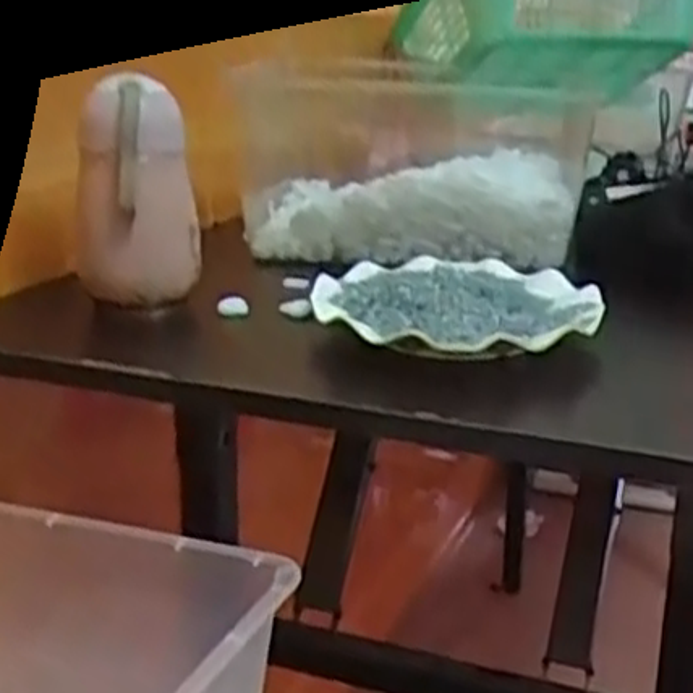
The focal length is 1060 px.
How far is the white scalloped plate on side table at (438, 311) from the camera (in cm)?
68.5
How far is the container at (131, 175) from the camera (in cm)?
68.6
